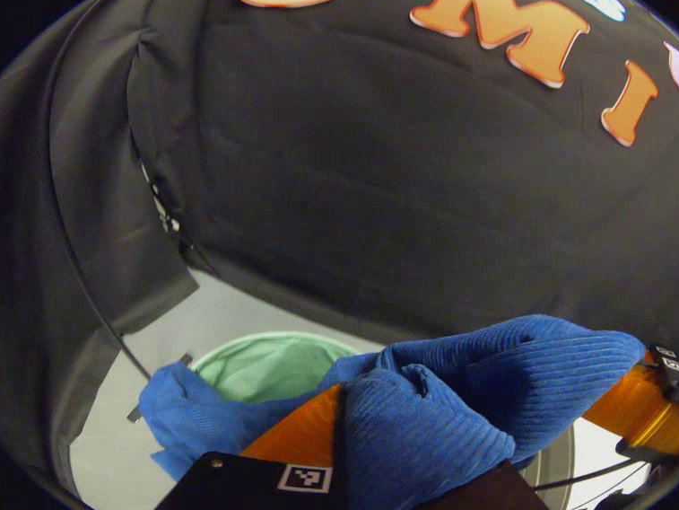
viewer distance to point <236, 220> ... 71.1 centimetres
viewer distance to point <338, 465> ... 7.5 centimetres
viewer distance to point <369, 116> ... 50.1 centimetres
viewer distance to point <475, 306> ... 72.2 centimetres
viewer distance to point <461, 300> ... 71.8 centimetres
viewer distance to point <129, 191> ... 51.7 centimetres
